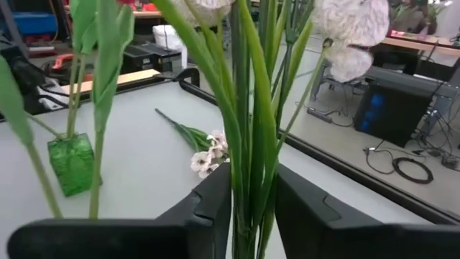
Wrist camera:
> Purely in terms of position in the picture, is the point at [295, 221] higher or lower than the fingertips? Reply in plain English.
In the picture, the point at [295, 221] appears lower than the fingertips.
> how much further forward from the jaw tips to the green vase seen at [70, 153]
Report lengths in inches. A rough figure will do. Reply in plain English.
Looking down the gripper's axis, the fingertips are behind the green vase seen at [70, 153] by 7 inches.
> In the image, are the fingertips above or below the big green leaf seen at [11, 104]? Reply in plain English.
The fingertips appear below the big green leaf seen at [11, 104] in the image.
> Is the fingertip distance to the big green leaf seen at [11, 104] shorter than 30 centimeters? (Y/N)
Y
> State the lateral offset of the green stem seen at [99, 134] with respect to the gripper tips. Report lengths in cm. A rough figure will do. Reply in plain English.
In the left-right direction, the green stem seen at [99, 134] is displaced from the claw by 11 centimeters left.
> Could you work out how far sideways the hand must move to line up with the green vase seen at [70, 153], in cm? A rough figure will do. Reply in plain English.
The arm's lateral step to align the jaws with the green vase seen at [70, 153] is 23 centimeters left.
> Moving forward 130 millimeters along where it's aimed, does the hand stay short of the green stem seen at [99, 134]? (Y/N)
N
